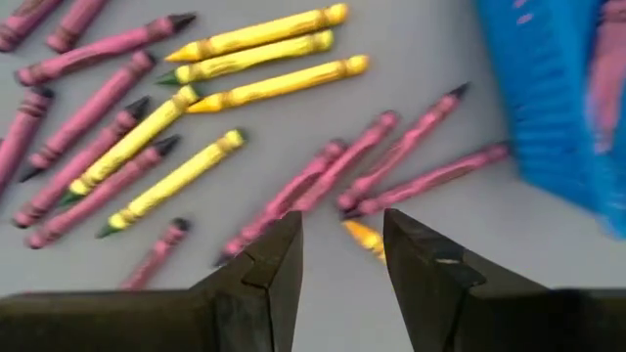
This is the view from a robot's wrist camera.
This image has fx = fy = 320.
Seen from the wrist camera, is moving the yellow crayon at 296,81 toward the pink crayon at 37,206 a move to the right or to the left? left
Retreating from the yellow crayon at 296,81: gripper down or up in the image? down
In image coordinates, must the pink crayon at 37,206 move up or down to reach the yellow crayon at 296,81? up
